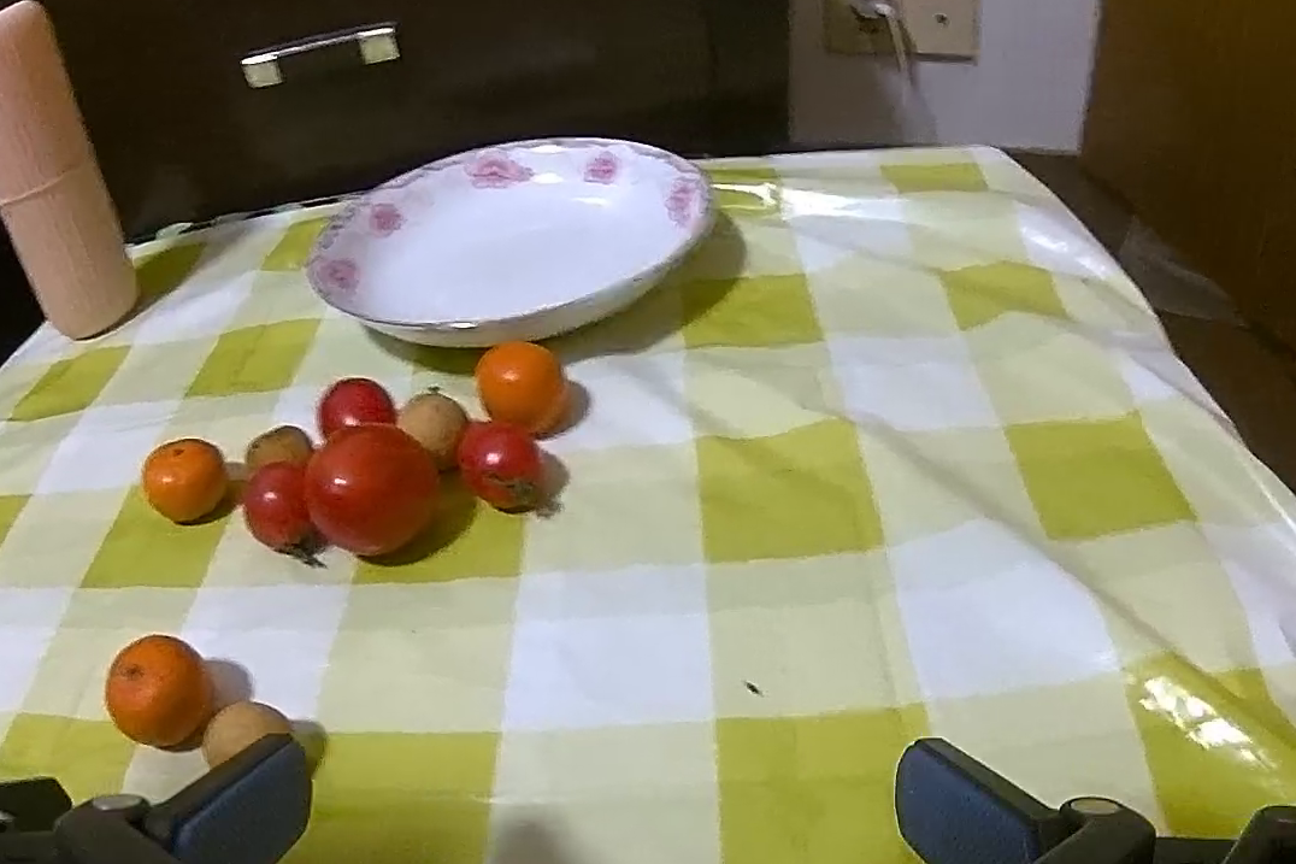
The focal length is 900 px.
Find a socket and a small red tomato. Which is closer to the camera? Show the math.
Socket: at (940, 7), depth ≈ 79.2 cm
Small red tomato: at (498, 458), depth ≈ 28.9 cm
Compare the depths: 28.9 < 79.2
Closer to the camera: small red tomato
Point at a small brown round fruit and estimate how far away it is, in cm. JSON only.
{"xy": [430, 415], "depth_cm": 30.4}
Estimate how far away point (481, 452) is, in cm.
29.1
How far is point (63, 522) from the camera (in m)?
0.321
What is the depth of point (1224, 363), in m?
0.691
